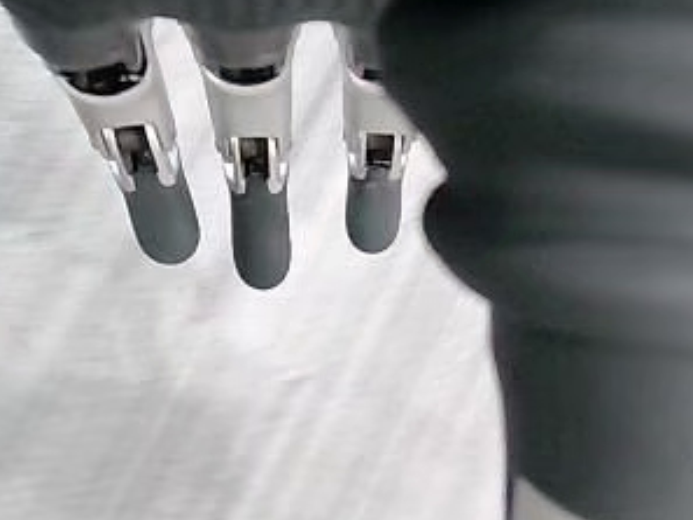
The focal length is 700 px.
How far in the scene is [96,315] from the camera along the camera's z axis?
0.54m

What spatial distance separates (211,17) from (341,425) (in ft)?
1.86

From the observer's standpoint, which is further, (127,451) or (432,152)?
(127,451)

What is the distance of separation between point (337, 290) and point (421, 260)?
0.09 meters

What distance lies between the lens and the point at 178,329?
22.04 inches

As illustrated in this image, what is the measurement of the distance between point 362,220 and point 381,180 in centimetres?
1.4

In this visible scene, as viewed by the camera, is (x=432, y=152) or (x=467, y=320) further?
(x=467, y=320)

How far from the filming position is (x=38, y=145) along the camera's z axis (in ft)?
1.77

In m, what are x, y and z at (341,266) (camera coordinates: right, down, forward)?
(-0.003, 0.008, 0.627)

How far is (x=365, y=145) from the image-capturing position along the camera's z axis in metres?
0.13

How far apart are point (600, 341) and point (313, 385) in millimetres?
562

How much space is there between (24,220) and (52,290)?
56mm

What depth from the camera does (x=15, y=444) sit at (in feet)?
1.64

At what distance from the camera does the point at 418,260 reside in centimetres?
66.3

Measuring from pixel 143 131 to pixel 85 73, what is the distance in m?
0.03

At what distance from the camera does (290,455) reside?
585 millimetres

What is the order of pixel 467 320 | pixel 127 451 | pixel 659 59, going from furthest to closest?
pixel 467 320 → pixel 127 451 → pixel 659 59

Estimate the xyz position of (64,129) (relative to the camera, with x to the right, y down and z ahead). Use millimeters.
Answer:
(-217, -99, 549)

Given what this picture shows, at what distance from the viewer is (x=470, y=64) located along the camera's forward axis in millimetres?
51

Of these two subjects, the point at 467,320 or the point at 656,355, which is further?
the point at 467,320

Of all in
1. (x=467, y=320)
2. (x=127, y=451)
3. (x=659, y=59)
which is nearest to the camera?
(x=659, y=59)

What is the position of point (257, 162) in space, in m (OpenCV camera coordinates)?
(-0.018, -0.020, 0.150)

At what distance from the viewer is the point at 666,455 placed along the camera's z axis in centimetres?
5.4
